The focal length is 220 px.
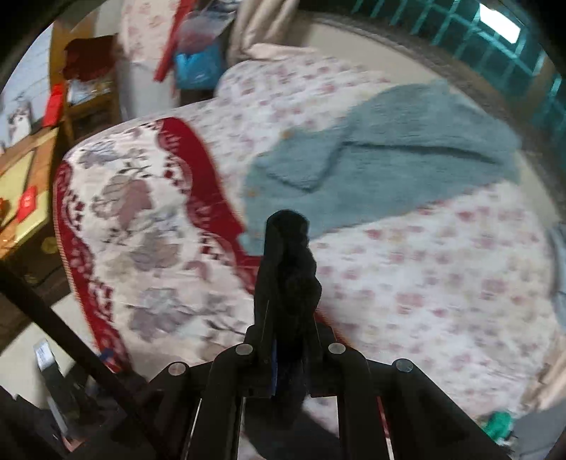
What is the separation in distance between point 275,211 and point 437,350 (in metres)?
0.546

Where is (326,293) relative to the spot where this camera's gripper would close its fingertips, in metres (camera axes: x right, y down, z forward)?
(0.099, 0.065, 0.386)

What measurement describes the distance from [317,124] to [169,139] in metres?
0.436

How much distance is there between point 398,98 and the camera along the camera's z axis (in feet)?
1.097

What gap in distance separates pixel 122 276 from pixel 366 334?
1.908ft

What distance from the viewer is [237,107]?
58.6 cm

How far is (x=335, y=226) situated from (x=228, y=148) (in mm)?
407

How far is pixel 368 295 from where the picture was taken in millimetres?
472

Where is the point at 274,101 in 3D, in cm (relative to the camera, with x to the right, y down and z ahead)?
(-3.0, -43.8, 52.7)

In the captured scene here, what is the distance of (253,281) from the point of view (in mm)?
498

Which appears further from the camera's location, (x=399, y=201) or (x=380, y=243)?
(x=380, y=243)

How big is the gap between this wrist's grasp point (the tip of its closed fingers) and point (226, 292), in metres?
0.351

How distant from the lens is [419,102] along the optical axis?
1.014 feet

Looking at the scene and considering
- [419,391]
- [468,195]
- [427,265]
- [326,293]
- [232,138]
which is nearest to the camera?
[419,391]

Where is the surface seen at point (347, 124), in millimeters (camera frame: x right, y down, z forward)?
(133, -272, 398)

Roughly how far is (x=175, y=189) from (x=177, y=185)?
0.044 feet

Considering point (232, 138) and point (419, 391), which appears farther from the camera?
point (232, 138)

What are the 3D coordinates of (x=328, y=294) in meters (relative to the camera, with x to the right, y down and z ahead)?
(0.105, 0.103, 0.513)

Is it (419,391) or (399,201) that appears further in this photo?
(399,201)

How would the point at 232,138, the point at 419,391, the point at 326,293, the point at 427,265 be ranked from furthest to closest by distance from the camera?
the point at 232,138 → the point at 326,293 → the point at 427,265 → the point at 419,391

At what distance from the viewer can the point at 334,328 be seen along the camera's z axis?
519mm

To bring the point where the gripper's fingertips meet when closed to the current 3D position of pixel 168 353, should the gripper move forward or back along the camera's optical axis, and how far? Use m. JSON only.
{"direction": "forward", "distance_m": 0.202}

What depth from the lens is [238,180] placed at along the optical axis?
1.929 feet

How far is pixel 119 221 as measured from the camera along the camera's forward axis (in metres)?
0.431

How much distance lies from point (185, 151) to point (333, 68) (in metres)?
0.475

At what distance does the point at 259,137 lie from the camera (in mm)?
560

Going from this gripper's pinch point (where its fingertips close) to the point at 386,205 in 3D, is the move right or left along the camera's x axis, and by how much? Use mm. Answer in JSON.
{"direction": "right", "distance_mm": 216}
